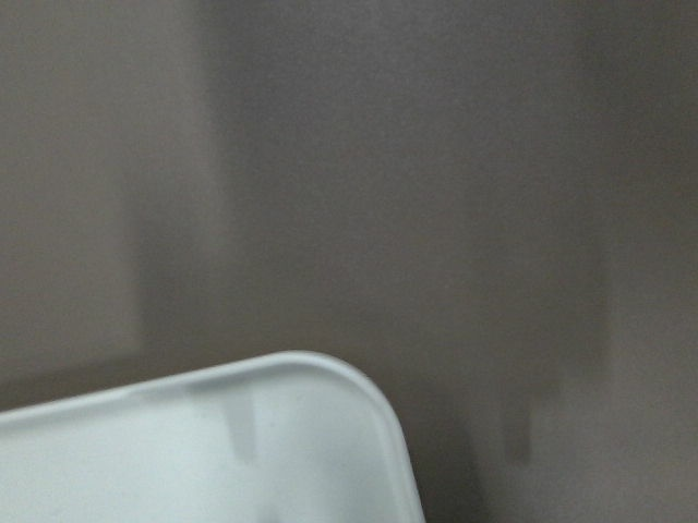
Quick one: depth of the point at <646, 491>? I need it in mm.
167mm
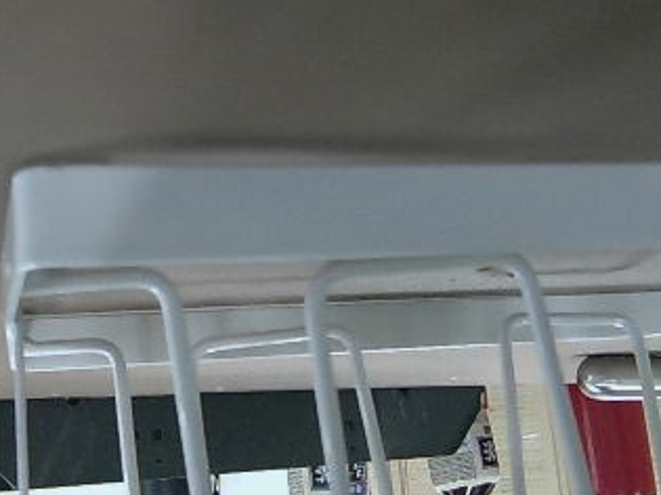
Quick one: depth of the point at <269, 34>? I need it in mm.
102mm
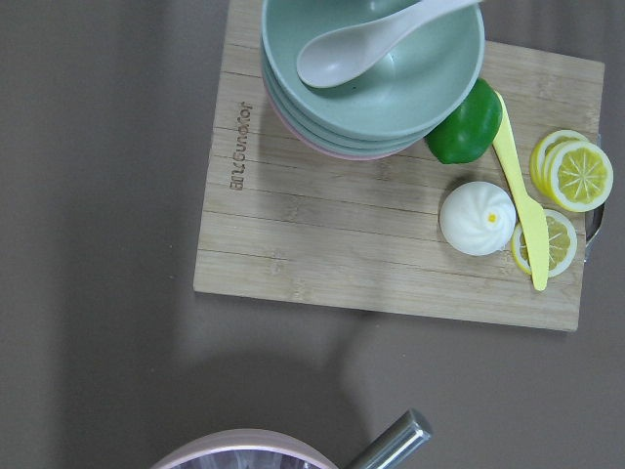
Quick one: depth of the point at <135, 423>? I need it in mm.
366mm
